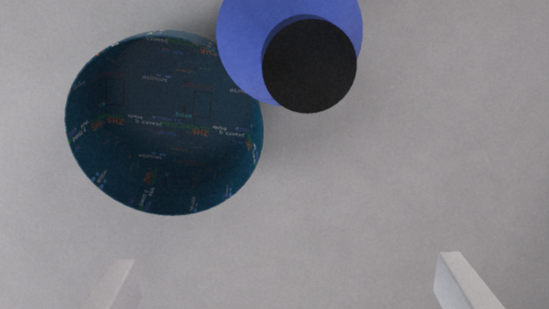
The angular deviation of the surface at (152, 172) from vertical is 14 degrees.
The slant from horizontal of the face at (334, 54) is 0 degrees.
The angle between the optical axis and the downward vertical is 26 degrees.
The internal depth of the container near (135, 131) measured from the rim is 0.055 metres.
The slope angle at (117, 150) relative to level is 77 degrees.
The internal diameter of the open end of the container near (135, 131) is 0.133 metres.
